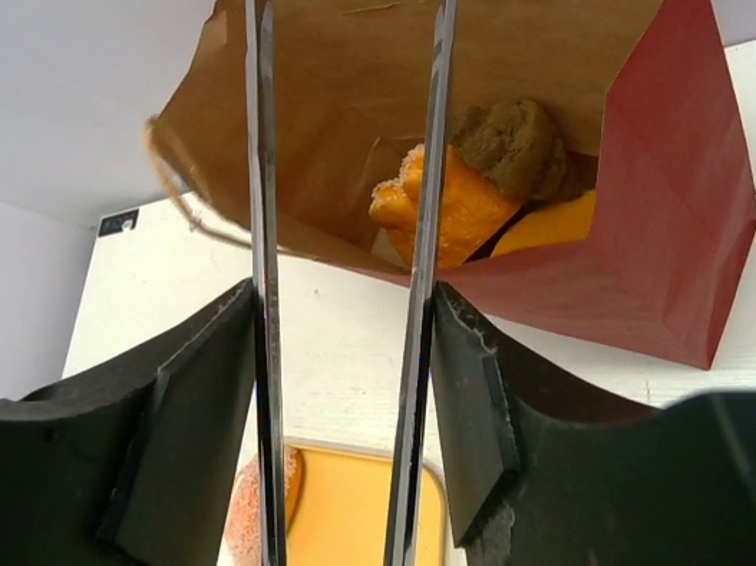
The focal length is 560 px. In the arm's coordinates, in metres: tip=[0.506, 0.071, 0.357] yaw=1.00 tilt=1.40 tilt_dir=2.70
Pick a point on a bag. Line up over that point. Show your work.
Bag: pixel (587, 17)
Going straight down, the gripper lands at: (634, 430)
Gap right in the picture ~ 0.057 m, after correcting for the viewing angle (in raw pixels, the point is left of the landing spot)
Gap up in the picture ~ 0.178 m
Picture right, in the arm's axes = (cos(yaw), sin(yaw)) = (cos(1.00), sin(1.00)) = (0.540, 0.841)
Picture up, in the arm's axes = (-sin(yaw), cos(yaw)) = (-0.841, 0.540)
Move = gap right * picture right + gap up * picture up = 0.057 * (0.540, 0.841) + 0.178 * (-0.841, 0.540) = (-0.119, 0.144) m
Target = tip + move = (0.506, 0.071) + (-0.119, 0.144) = (0.387, 0.215) m
Length of the move = sqrt((-0.119)**2 + 0.144**2) = 0.187 m
Lined up to begin with (within 0.02 m)? 0.187 >= 0.02, so no
